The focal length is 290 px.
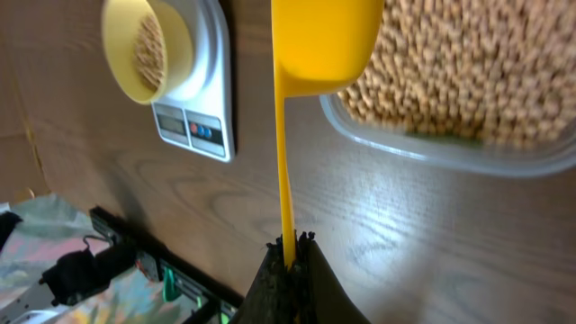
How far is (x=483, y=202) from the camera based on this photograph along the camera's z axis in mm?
240

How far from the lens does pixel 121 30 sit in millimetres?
345

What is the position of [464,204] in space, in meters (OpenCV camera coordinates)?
(0.154, 0.038, 0.249)

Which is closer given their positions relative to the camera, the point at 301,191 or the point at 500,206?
the point at 500,206

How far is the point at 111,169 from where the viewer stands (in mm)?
630

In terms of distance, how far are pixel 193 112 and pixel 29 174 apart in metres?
0.861

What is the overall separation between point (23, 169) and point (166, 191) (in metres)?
0.698

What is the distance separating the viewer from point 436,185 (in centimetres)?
25.8

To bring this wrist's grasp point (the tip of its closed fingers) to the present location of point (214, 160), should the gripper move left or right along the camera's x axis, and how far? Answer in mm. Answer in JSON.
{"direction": "left", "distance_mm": 102}

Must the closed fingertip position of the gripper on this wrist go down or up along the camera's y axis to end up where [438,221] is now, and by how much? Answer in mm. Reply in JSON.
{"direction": "down", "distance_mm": 21}

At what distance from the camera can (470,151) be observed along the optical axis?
0.595ft

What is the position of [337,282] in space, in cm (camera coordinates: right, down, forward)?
(1.2, 2.8, 6.7)

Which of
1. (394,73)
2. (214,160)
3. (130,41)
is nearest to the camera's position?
(394,73)

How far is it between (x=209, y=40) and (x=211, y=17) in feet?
0.082

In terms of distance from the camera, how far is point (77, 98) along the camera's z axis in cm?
62.5

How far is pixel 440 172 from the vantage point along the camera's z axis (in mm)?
253

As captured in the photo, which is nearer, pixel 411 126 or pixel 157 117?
pixel 411 126

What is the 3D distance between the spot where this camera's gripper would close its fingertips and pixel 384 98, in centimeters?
15.5

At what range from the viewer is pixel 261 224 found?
404 millimetres

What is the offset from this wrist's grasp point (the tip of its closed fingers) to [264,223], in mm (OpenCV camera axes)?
(-29, 52, 306)

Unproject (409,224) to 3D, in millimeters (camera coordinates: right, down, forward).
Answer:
(121, 62, 282)

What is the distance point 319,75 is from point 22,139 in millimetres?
1105

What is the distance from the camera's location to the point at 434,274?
0.283 meters

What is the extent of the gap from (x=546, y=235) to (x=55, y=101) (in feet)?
3.015

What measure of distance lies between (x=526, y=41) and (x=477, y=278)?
0.202m

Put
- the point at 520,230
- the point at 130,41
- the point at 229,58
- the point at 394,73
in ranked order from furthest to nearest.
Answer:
the point at 130,41, the point at 229,58, the point at 520,230, the point at 394,73

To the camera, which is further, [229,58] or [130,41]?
[130,41]
